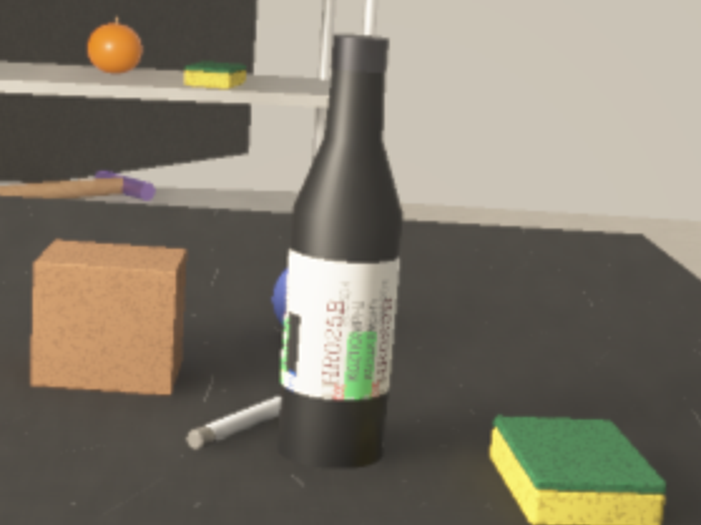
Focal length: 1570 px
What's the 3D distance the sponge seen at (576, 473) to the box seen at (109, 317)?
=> Approx. 31.2 cm.
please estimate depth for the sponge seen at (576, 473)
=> Approx. 80.1 cm.
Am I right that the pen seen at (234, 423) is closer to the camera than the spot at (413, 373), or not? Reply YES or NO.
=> YES.
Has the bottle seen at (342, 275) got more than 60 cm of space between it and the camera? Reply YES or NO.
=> YES.
